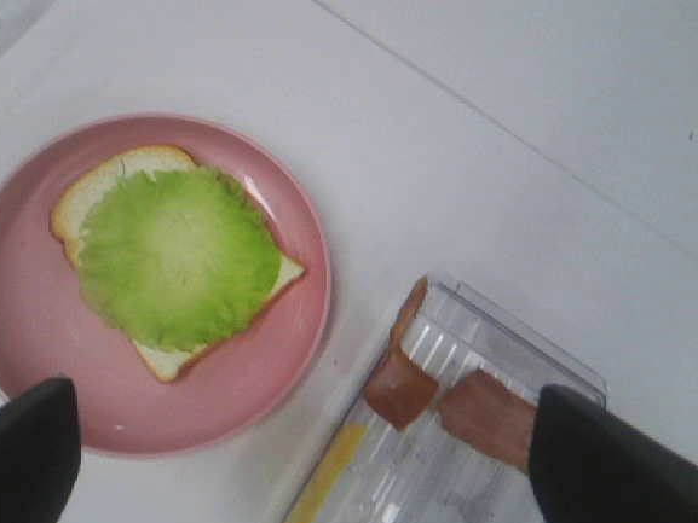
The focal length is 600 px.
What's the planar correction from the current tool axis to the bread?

left 3.7 inches; up 0.1 inches

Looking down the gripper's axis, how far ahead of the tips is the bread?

10.7 inches

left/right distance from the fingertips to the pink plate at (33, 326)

left 6.1 inches

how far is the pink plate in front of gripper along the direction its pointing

8.6 inches

